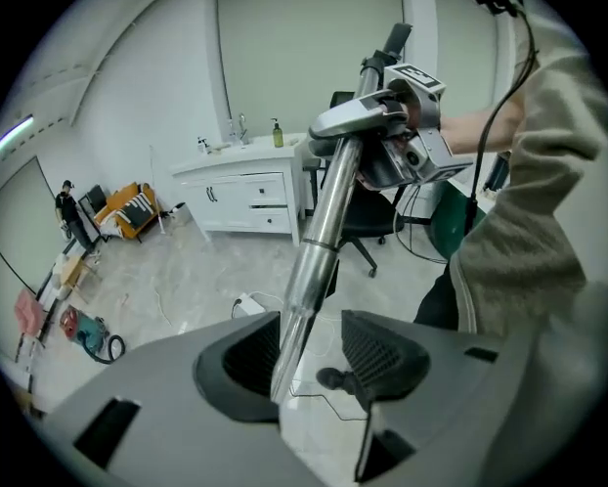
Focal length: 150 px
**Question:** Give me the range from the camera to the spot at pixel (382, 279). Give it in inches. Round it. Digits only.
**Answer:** 40

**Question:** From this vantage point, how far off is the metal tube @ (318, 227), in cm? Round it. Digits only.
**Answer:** 12

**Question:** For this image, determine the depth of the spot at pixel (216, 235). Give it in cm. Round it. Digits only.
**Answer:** 149

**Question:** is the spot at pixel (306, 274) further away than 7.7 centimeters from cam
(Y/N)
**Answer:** Y

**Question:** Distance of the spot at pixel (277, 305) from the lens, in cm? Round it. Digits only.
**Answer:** 94

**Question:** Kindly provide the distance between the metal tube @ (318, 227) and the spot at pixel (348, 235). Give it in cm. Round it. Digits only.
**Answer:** 72

